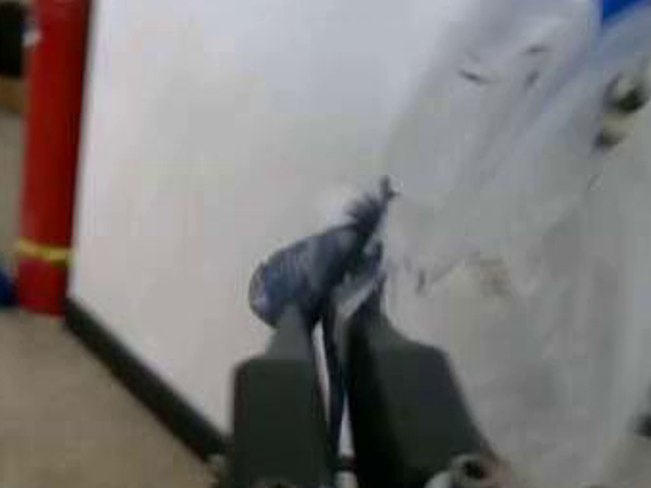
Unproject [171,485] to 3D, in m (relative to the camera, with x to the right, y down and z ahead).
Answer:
(-0.199, 0.232, 0.771)

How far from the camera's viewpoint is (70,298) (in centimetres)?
102.1

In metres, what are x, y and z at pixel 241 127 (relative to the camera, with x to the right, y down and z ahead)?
(-0.106, -0.106, 0.775)

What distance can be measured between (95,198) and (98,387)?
0.23m

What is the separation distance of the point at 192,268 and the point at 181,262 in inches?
0.95

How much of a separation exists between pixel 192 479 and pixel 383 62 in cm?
45.6

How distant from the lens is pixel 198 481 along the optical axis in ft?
2.59

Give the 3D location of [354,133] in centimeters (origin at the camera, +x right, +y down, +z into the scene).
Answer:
(2.7, -8.6, 67.5)

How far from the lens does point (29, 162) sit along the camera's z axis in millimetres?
1025

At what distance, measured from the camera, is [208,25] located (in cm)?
80.4

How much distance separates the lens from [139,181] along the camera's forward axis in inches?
35.40

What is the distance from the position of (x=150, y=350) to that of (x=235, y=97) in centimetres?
31.1

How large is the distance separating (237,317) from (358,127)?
0.24 m

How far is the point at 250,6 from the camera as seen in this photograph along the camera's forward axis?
76.0cm

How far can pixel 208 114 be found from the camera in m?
0.81

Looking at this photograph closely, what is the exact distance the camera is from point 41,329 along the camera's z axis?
39.55 inches

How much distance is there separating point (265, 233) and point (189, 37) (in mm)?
234

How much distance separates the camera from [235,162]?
0.78 metres
